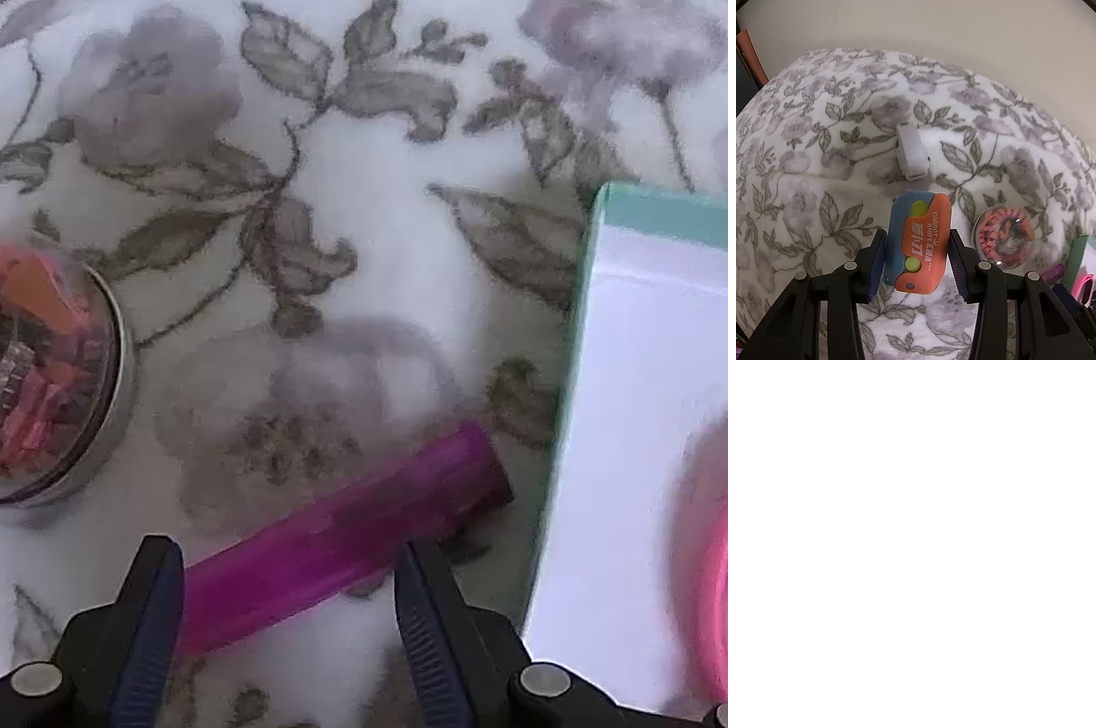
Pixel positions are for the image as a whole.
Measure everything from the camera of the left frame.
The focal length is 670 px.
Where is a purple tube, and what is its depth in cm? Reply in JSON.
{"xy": [334, 537], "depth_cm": 13.4}
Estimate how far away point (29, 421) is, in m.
0.137
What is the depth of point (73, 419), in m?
0.143
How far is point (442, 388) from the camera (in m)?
0.150
